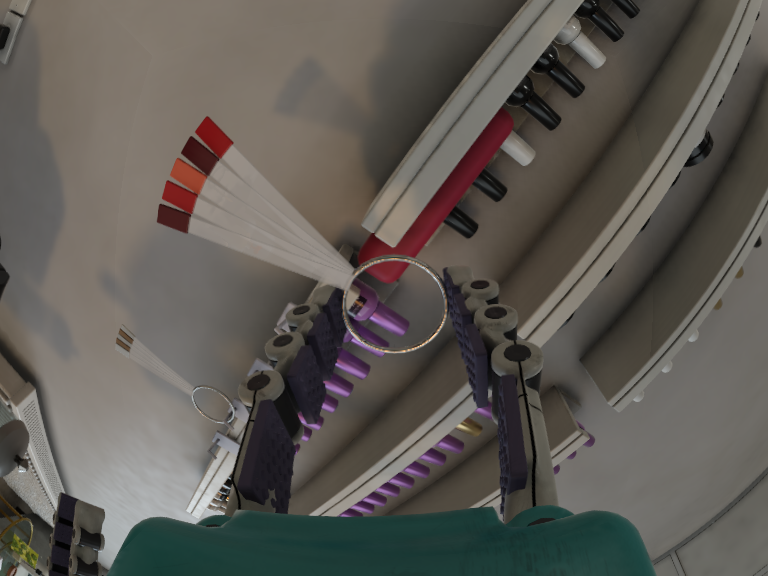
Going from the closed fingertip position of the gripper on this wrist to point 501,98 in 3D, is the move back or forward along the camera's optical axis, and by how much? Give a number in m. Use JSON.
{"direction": "forward", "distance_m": 0.049}

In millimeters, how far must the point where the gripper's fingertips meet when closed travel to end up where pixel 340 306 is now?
26

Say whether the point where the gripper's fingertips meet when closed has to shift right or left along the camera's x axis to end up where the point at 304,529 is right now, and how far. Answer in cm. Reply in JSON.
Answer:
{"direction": "left", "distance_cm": 1.6}

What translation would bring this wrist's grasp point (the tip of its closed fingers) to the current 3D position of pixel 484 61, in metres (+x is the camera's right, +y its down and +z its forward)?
(0.064, -0.165, 0.041)

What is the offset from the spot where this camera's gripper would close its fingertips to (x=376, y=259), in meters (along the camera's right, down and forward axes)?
(-0.008, -0.024, -0.001)

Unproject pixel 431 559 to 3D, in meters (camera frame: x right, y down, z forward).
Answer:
(0.006, 0.033, 0.032)

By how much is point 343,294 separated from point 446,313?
4.8cm

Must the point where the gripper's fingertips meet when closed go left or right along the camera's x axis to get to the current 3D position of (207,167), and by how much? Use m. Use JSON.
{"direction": "left", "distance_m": 0.084}

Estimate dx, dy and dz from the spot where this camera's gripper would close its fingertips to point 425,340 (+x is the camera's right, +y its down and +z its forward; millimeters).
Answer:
(16, 14, 14)

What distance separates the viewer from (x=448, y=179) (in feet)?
0.78

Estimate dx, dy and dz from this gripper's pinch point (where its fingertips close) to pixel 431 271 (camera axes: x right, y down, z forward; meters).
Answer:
(0.016, -0.019, 0.000)

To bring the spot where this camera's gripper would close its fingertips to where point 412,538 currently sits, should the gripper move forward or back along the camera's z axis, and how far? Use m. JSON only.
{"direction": "back", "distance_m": 0.111}

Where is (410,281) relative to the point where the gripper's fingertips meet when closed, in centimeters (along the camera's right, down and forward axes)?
(2.3, -1.8, 20.0)

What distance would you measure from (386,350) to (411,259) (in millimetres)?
48

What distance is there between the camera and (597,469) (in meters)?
0.47

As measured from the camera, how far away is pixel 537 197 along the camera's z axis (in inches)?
12.08

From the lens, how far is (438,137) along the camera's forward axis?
21.5 centimetres

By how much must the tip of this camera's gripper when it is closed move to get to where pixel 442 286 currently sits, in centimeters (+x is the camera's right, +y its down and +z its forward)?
(2.2, -1.2, 0.2)

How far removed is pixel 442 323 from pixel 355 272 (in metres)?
0.05

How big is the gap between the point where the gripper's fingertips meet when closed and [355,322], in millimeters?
162
